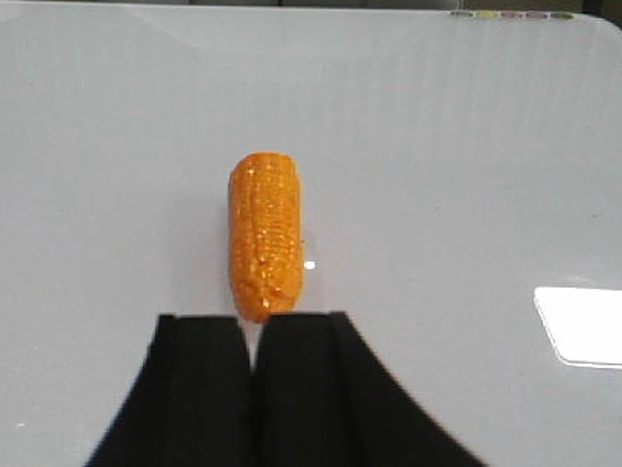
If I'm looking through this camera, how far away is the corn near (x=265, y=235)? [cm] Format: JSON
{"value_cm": 39.4}
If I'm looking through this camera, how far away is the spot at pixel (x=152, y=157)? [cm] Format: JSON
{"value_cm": 54.0}
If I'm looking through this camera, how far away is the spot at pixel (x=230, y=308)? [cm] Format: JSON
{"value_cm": 40.4}
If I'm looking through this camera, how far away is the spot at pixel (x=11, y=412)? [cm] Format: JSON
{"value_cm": 33.3}
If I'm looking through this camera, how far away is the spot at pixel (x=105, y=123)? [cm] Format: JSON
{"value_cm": 58.2}
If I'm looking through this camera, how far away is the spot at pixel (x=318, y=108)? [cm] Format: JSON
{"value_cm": 62.8}
